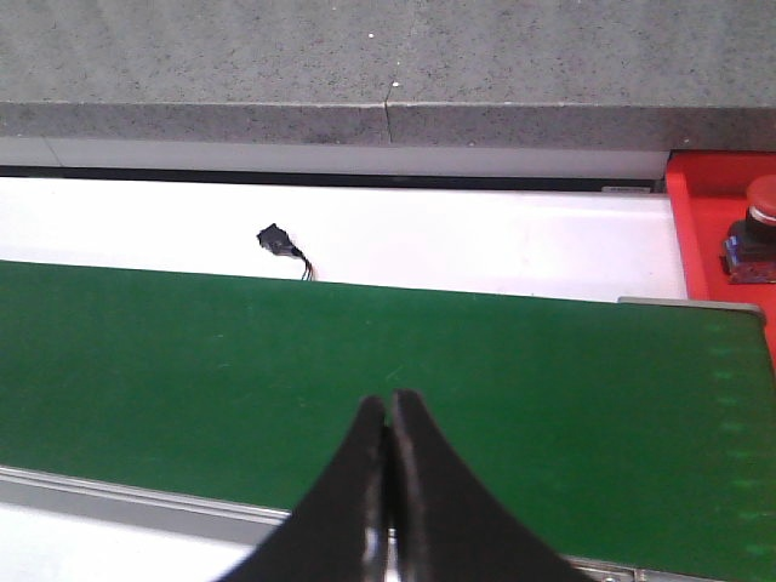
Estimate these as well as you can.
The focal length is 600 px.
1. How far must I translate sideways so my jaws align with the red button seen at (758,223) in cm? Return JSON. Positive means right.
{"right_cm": 24.0}
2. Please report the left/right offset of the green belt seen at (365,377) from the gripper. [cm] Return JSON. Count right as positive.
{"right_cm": -1.6}
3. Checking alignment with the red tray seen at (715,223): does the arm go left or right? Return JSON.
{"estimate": "right"}
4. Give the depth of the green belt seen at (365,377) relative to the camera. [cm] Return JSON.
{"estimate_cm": 34.5}
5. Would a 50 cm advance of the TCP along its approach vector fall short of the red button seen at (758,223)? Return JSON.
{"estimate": false}
